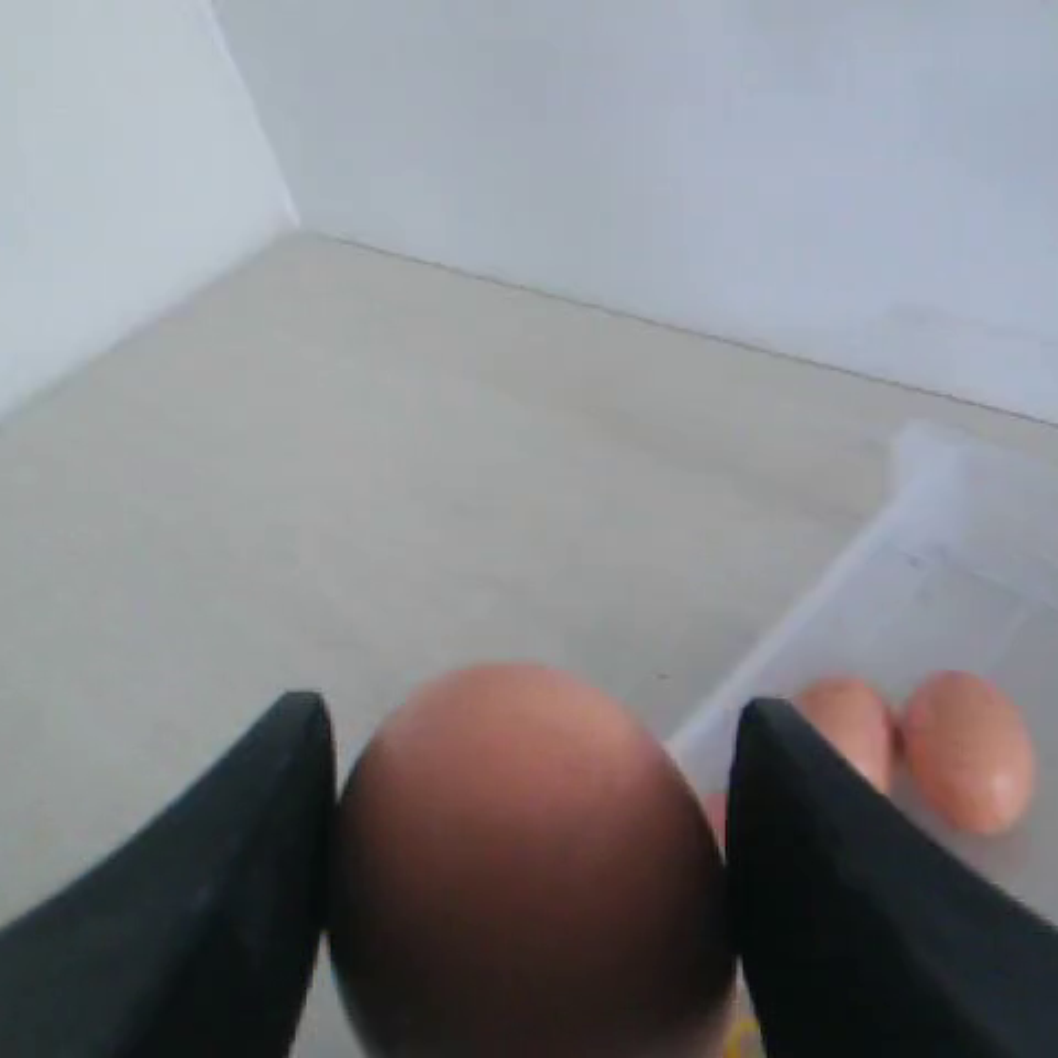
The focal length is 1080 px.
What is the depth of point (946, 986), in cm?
6.8
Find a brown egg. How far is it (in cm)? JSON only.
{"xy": [530, 887], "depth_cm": 9.5}
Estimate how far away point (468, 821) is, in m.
0.098
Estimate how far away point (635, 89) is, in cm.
57.7
